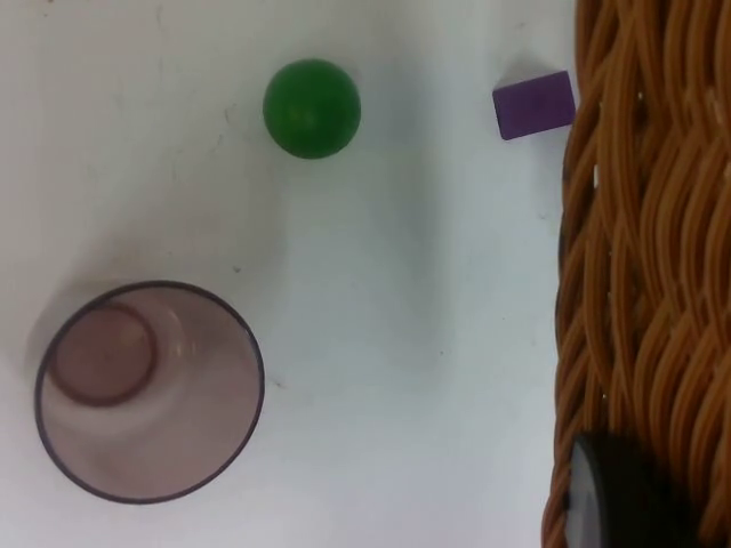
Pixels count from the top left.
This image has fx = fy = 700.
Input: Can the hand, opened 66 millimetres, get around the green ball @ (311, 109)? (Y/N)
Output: Y
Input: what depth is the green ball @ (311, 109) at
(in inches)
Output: 12.3 inches
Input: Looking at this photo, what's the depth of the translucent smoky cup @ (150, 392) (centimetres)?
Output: 31.2 centimetres
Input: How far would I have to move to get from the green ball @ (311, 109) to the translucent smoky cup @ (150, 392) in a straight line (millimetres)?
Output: 145 millimetres
